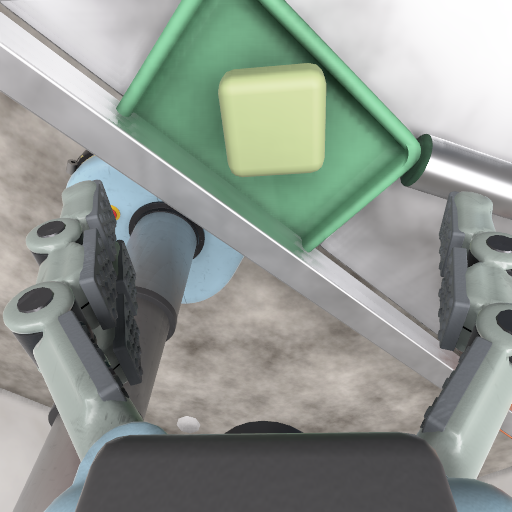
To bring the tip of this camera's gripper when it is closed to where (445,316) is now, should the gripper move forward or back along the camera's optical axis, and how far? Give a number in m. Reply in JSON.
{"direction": "back", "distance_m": 0.044}

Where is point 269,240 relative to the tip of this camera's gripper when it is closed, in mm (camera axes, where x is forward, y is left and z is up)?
(119, -1, -2)

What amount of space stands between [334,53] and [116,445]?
0.23 meters

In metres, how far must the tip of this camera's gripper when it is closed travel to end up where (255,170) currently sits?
0.08

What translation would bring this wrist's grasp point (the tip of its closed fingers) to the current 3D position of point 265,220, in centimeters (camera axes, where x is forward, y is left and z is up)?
(12.8, 0.1, 1.2)

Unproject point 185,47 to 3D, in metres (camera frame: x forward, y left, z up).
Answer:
(0.222, 0.040, 0.118)

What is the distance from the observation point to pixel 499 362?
0.08m

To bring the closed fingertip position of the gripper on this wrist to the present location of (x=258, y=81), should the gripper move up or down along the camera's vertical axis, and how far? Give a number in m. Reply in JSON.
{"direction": "up", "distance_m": 0.073}

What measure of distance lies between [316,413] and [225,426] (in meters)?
0.50

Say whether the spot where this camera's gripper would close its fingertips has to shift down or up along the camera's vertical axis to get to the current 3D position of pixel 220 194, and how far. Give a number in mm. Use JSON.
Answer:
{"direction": "up", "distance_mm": 27}

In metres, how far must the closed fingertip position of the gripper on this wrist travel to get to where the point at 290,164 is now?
0.08

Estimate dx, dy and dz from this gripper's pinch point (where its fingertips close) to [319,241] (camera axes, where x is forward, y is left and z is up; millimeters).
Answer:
(136, -38, -2)

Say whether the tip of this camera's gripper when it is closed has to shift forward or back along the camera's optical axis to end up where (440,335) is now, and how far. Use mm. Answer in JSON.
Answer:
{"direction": "back", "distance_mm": 39}

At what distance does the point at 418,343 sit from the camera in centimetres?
32.4

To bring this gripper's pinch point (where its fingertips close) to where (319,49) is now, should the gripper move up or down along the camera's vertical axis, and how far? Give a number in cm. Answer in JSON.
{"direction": "up", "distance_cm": 9.6}

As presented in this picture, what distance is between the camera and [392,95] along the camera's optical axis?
0.24 m

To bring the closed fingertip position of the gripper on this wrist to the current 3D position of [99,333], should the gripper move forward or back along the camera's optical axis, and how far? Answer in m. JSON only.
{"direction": "back", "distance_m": 0.030}

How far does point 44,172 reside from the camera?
121.6cm

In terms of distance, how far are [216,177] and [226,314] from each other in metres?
1.35

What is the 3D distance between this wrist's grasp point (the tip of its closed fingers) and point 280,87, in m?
0.08
